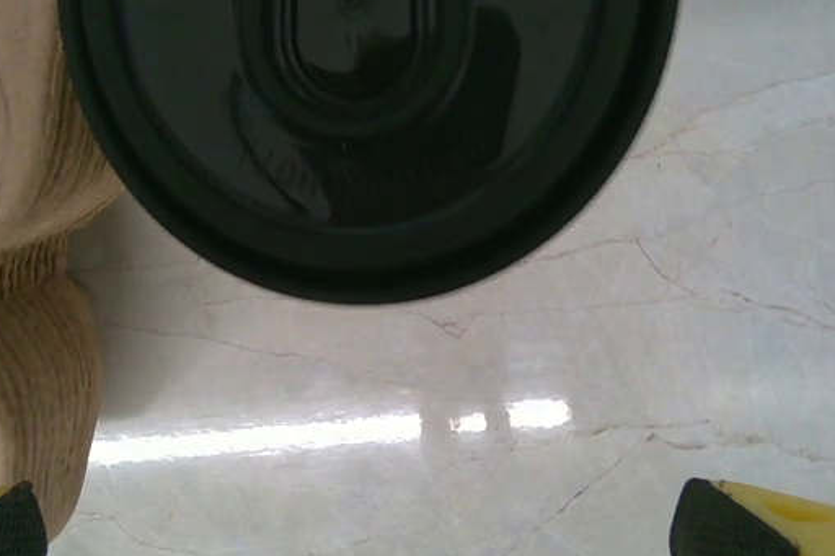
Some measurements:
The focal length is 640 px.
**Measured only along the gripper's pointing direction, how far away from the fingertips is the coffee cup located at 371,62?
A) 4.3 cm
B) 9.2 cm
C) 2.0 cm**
C)

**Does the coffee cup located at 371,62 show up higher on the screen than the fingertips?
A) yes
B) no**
A)

